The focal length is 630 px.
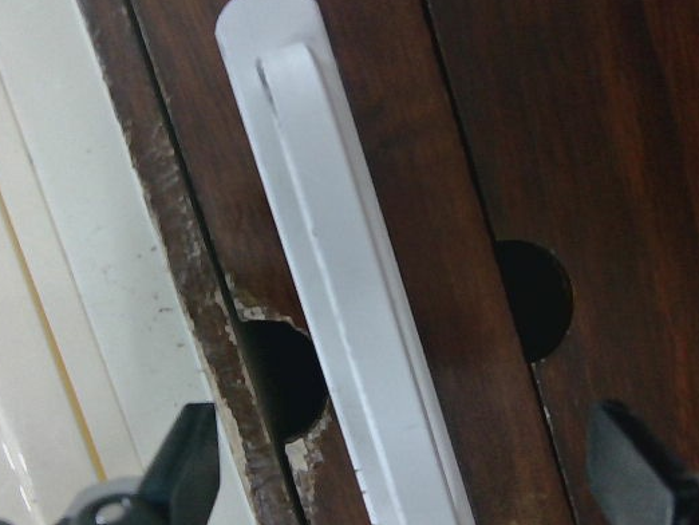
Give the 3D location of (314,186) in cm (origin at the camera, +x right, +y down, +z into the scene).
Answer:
(-0.9, -1.9, 15.5)

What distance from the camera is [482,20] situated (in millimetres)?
181

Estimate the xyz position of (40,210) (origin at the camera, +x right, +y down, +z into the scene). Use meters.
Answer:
(-0.090, -0.015, 0.182)

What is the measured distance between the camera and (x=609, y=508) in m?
0.130

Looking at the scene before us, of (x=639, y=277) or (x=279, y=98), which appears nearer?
(x=279, y=98)

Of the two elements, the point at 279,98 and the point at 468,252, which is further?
the point at 468,252

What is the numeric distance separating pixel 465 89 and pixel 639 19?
0.184 ft

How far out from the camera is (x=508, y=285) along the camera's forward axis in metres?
0.189

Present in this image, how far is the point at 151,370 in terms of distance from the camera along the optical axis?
18.9 centimetres

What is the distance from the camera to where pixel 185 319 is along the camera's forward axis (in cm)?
18.7

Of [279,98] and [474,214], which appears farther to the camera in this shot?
[474,214]

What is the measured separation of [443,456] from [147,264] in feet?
0.330

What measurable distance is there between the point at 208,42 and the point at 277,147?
38mm

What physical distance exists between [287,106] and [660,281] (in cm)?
12.5

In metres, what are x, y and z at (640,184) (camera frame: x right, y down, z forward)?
(0.088, -0.024, 0.188)

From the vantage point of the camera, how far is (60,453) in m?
0.190

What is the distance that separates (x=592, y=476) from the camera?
14.1 cm

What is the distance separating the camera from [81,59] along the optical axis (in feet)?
0.582

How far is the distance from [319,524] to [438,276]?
0.082 meters

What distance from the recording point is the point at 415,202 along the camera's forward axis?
0.184 m

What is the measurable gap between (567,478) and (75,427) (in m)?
0.151
